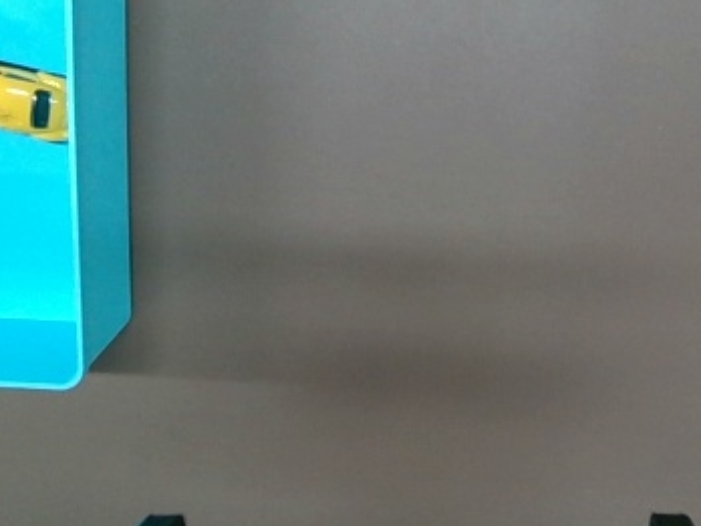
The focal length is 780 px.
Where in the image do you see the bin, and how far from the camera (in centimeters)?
(101, 142), 52.3 centimeters

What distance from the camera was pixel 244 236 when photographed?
58.2 centimetres

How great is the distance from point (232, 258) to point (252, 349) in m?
0.071

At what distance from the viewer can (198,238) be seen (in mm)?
587

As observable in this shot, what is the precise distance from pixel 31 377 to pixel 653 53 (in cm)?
46.1

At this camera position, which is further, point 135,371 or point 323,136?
point 135,371

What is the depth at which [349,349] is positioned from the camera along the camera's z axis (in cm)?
59.5

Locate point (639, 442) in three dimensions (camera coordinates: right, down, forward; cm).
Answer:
(22.4, 14.0, 58.6)

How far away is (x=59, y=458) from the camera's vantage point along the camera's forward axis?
2.121 feet

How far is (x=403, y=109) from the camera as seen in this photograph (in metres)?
0.544

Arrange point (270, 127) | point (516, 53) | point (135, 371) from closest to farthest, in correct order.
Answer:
point (516, 53), point (270, 127), point (135, 371)

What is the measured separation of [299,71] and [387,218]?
120 millimetres

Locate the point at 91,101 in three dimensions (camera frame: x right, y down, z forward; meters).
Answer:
(-0.156, -0.099, 0.501)

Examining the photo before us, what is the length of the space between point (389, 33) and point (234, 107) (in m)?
0.120

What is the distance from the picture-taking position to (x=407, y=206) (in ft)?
1.843

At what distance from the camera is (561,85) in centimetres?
52.5

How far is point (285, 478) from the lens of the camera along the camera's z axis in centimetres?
62.9

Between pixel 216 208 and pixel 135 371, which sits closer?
pixel 216 208
